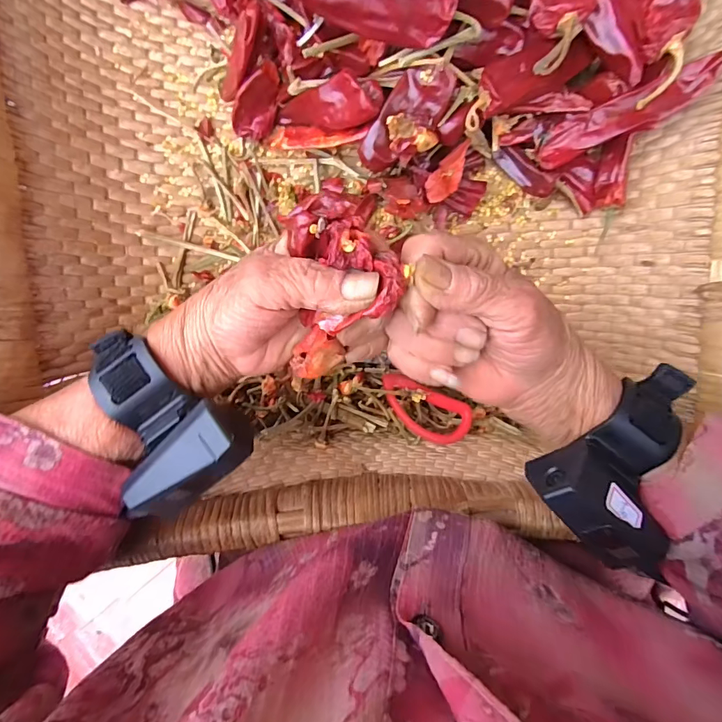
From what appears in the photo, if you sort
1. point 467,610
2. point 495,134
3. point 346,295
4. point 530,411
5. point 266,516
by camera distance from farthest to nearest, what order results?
1. point 495,134
2. point 266,516
3. point 530,411
4. point 467,610
5. point 346,295

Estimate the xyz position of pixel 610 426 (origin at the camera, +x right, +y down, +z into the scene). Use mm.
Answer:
(128, 33, 223)

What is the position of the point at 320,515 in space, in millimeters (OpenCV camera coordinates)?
(-26, 98, 268)

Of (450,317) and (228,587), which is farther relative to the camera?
(228,587)

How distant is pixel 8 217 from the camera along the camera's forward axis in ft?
0.78

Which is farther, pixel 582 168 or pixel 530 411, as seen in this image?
pixel 582 168

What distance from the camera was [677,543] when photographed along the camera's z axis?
0.22m

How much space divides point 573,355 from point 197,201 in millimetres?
292

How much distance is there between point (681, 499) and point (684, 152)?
0.23 meters

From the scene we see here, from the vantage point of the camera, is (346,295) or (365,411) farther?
(365,411)

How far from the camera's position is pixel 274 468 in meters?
0.31

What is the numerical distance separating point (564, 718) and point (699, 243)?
286mm

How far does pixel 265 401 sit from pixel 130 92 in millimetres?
252

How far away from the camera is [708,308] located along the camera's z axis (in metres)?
0.28

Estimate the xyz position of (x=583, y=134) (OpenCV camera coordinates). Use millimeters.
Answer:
(147, -151, 281)

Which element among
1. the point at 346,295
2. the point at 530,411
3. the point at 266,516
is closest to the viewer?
the point at 346,295

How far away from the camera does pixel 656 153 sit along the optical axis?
30.3cm

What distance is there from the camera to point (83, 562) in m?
0.22

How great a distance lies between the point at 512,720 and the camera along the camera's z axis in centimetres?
14.0

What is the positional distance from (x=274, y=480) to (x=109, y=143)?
0.908 feet

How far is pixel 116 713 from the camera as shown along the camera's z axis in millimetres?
171

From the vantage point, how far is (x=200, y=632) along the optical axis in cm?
22.4

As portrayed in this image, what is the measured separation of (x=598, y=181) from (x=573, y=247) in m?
0.05
